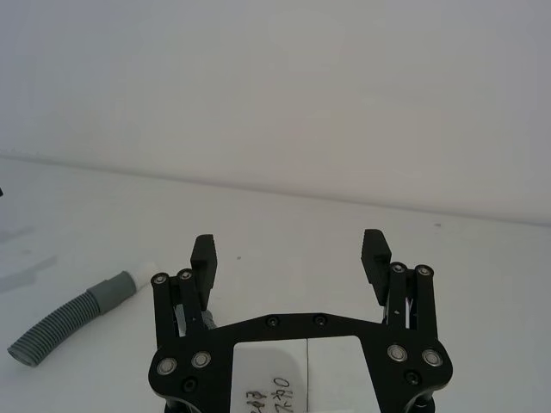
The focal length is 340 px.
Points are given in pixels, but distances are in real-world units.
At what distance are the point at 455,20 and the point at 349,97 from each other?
129mm

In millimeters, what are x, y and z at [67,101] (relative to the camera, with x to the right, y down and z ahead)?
(-300, -150, 480)

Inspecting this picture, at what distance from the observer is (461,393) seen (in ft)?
0.837

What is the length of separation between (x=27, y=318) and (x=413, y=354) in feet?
1.062

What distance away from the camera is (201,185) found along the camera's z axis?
48.9cm

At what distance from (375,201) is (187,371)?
1.361 feet

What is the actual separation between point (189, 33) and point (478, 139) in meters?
0.369

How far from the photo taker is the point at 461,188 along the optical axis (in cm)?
44.6

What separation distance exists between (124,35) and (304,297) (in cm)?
38.0

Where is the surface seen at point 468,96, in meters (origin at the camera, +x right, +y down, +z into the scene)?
(0.218, -0.125, 0.381)

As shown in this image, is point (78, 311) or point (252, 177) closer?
point (78, 311)

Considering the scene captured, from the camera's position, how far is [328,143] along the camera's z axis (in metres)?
0.445

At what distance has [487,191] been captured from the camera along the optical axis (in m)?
0.440

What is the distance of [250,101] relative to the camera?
43.2 cm

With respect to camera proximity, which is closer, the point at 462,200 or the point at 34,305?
the point at 34,305

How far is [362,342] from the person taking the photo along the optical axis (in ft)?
0.365

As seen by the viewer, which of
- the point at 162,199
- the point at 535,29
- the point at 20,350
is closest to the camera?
the point at 20,350

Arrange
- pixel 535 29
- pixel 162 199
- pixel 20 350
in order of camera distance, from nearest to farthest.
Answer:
pixel 20 350, pixel 535 29, pixel 162 199

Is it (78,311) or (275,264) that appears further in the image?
(275,264)

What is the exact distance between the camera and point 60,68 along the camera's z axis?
45.3cm

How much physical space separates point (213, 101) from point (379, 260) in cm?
35.6

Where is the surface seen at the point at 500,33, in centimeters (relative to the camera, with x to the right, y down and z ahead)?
(22.9, -17.7, 34.4)

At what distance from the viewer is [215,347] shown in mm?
110
